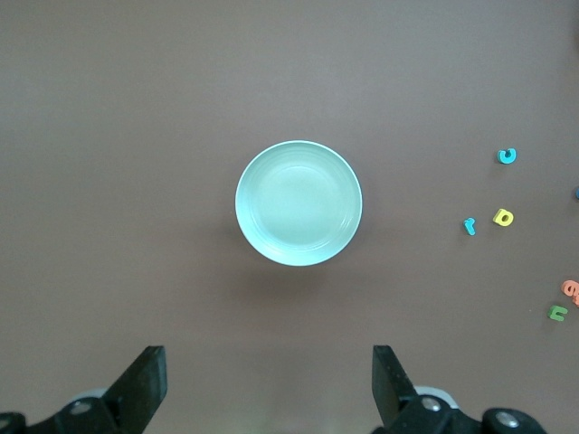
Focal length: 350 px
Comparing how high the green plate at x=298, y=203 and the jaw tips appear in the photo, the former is higher.
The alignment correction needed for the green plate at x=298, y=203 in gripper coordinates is 20 millimetres right and 54 millimetres up.
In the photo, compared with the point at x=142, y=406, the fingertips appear higher.
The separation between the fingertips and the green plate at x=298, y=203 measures 412 millimetres.
